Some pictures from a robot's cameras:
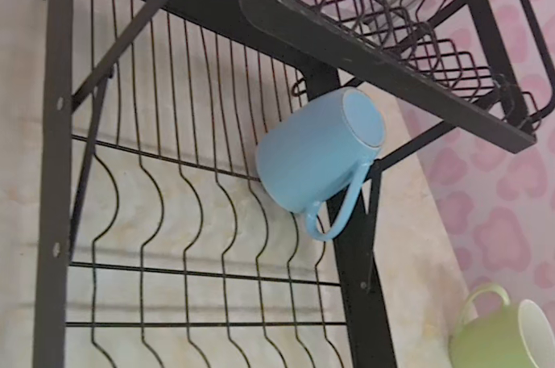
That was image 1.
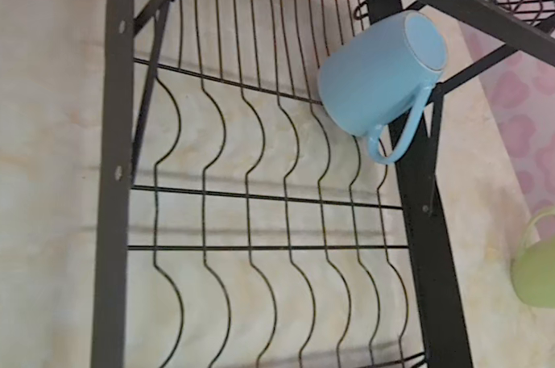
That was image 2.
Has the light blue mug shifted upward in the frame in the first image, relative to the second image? no
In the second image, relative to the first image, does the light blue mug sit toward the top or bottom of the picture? top
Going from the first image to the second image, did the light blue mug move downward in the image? no
